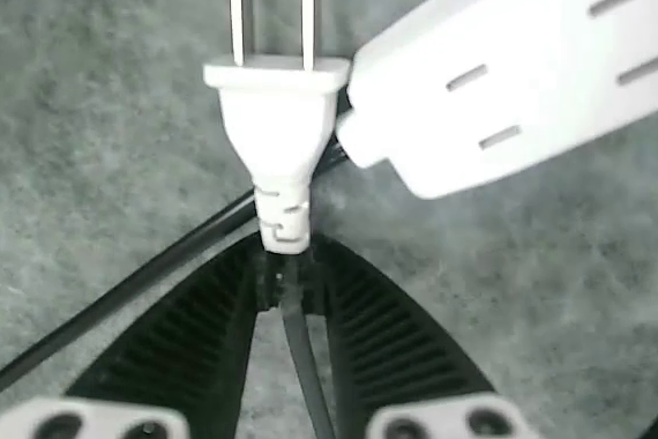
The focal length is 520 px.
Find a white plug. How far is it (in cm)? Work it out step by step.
Position in the image: (277, 98)
Edge pixels: (219, 93), (334, 120)
Apparent size = √((334 − 219)² + (120 − 93)²) = 118 px
Real size ≈ 2.1 cm
Depth = focal length × real size / apparent size = 520 × 2.1 / 118 = 9.3 cm
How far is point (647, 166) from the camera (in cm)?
11.8
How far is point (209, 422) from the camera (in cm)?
7.8
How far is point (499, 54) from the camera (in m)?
0.087
